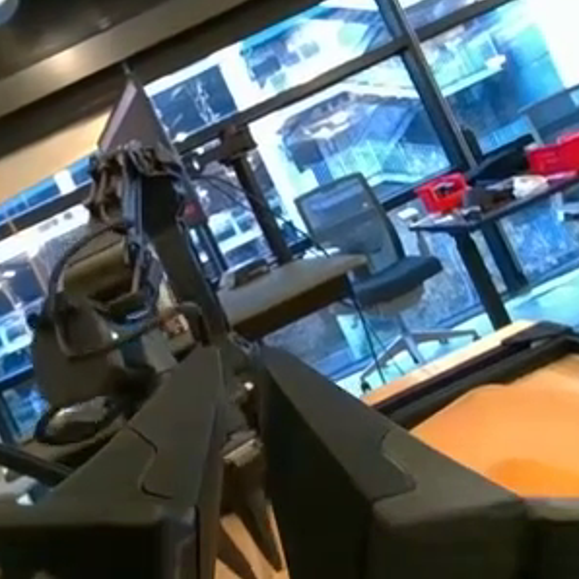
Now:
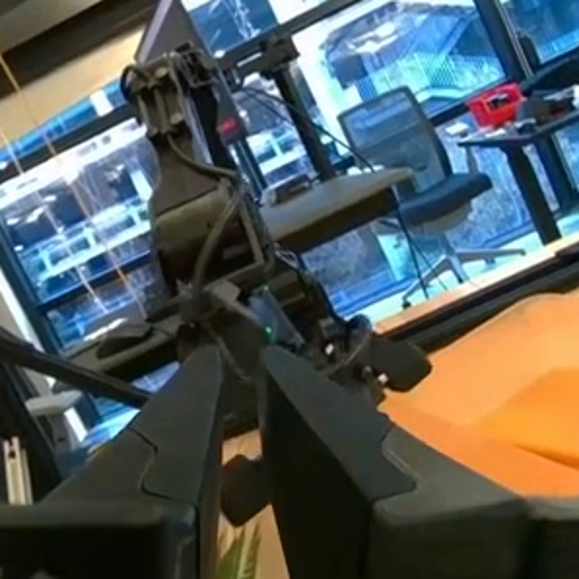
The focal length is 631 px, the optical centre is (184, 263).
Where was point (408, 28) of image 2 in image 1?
[360, 116]
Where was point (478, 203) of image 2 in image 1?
[431, 283]
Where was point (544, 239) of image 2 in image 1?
[494, 322]
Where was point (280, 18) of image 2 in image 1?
[240, 106]
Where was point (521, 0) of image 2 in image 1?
[463, 94]
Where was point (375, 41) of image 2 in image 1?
[330, 128]
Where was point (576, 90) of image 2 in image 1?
[515, 181]
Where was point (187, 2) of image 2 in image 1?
[150, 89]
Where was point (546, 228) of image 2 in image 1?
[495, 310]
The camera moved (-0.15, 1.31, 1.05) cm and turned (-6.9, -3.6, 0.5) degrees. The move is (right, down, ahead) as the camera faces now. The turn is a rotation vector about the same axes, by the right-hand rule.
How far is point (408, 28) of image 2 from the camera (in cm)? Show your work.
In image 1: (360, 116)
Lens distortion: small
With the camera's turn undone = (360, 116) rotated by (6.9, 3.6, -0.5) degrees = (409, 27)
Shift in x = 409 - 408 = 1 px, too small to triangulate
Estimated depth: about 349.8 cm
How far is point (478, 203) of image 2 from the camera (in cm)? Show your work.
In image 1: (431, 283)
Lens distortion: small
With the camera's turn undone = (431, 283) rotated by (6.9, 3.6, -0.5) degrees = (479, 204)
Shift in x = 479 - 478 = 1 px, too small to triangulate
Estimated depth: about 327.0 cm
